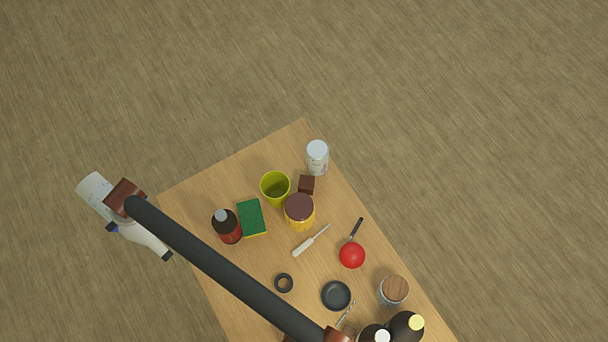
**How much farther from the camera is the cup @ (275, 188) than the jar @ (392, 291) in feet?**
0.8

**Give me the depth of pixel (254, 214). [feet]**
4.6

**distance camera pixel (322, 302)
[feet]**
4.3

